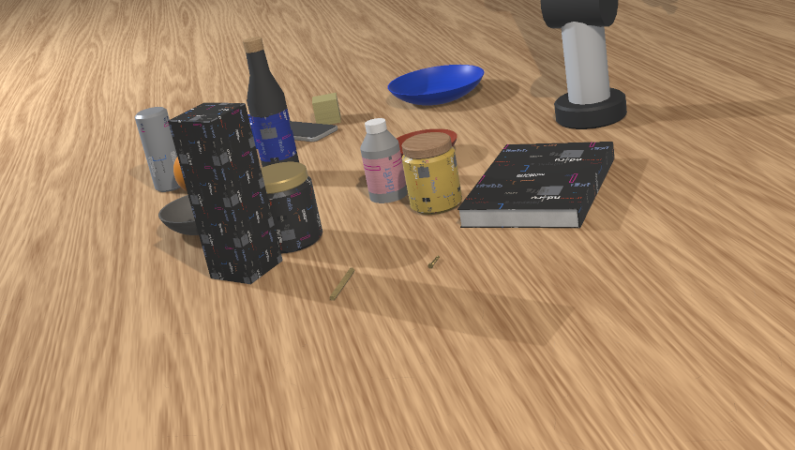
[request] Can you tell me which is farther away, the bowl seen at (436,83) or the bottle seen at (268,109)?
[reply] The bowl.
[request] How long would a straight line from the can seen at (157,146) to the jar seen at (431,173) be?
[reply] 1.7 feet.
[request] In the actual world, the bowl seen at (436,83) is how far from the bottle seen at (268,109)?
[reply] 1.6 feet.
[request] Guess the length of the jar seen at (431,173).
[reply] 0.4 feet.
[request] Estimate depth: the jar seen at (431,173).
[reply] 4.5 feet.
